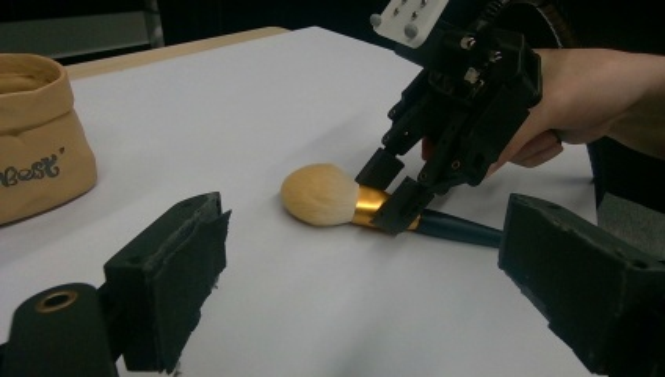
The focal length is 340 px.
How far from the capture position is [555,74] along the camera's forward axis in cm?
20.3

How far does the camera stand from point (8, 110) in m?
0.18

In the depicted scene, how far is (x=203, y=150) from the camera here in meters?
0.29

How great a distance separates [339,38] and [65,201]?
1.736 ft

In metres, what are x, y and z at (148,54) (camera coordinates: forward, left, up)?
(0.500, 0.273, 0.199)

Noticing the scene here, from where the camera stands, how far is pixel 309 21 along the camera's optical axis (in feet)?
4.68

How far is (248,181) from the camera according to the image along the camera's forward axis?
0.880 feet

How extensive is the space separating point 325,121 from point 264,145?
8.3 cm

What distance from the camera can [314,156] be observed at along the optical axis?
0.31 m

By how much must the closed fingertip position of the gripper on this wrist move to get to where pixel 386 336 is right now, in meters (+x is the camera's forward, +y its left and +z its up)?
(0.068, -0.019, -0.072)

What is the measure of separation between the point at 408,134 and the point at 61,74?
22.2cm

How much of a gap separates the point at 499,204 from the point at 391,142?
0.12 metres

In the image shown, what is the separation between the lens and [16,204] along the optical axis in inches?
7.77

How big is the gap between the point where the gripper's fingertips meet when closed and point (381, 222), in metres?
0.11

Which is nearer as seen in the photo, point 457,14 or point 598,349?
point 598,349

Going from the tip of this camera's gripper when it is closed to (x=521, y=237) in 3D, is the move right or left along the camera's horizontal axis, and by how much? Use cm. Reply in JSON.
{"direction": "right", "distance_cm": 3.8}

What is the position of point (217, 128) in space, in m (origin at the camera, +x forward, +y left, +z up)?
(0.325, 0.110, 0.058)

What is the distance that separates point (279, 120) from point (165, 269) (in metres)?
0.30

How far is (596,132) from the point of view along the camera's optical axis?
0.23 meters

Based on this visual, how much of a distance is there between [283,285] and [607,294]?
161 mm

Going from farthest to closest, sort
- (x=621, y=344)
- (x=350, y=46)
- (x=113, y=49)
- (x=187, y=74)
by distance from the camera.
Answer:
(x=113, y=49) → (x=350, y=46) → (x=187, y=74) → (x=621, y=344)

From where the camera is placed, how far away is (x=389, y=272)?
21.6 centimetres

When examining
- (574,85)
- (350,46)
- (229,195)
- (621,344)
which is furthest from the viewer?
(350,46)

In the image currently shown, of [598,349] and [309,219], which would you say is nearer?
[598,349]

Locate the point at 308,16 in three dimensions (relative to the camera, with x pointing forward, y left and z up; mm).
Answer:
(1418, 102, 720)

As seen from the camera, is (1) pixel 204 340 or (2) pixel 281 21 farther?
(2) pixel 281 21

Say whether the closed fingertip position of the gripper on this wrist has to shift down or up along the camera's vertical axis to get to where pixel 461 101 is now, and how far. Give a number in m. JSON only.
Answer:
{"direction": "up", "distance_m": 0.059}
